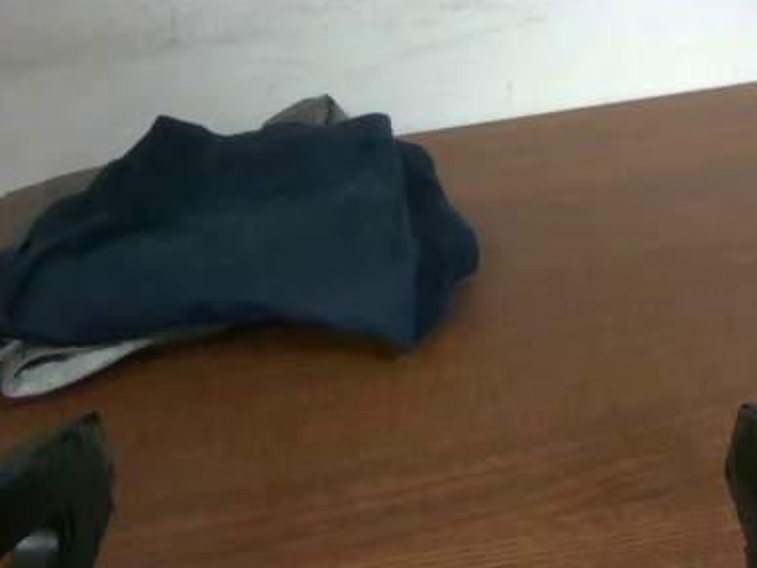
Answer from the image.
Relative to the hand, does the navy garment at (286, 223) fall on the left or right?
left
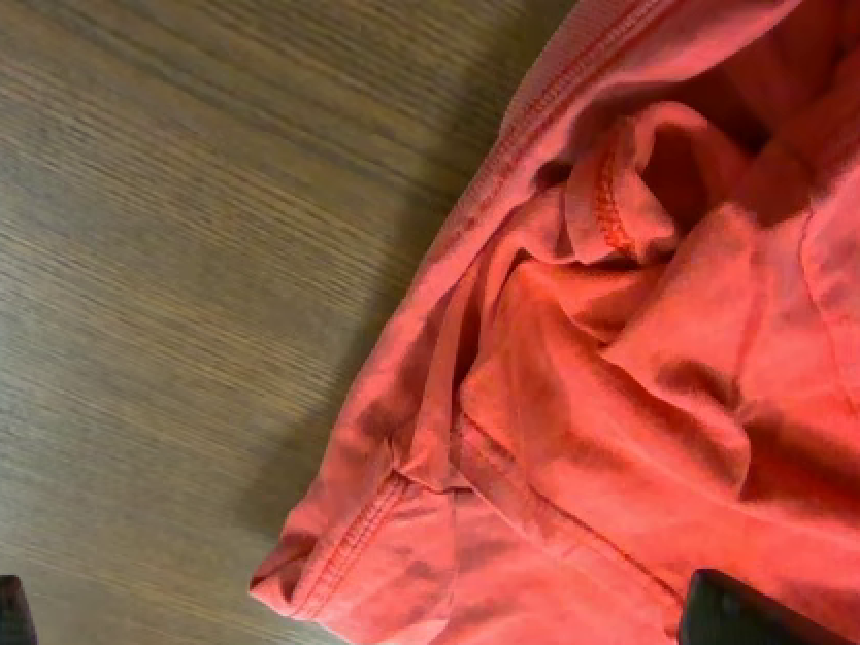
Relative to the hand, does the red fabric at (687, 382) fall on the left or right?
right
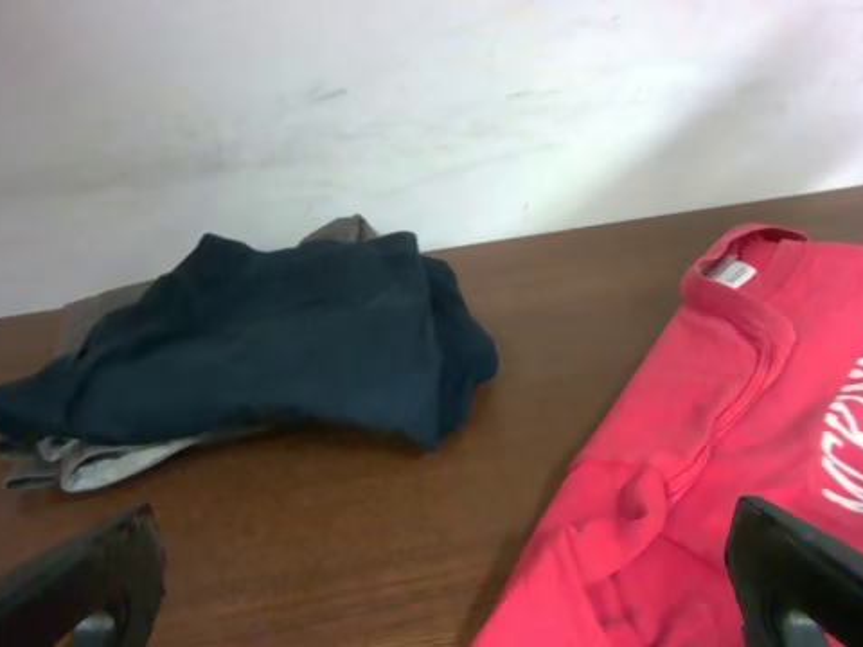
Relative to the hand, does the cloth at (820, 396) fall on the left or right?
right
